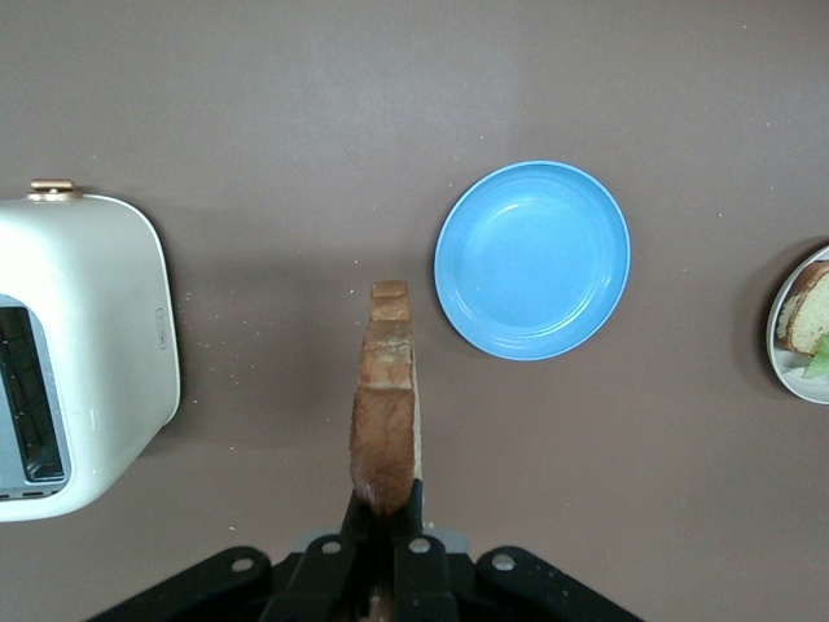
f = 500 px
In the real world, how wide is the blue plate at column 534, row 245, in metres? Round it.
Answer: 0.20 metres.
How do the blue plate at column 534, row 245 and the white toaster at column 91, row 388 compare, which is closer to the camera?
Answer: The white toaster.
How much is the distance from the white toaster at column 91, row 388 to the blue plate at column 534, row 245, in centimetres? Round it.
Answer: 40 centimetres.
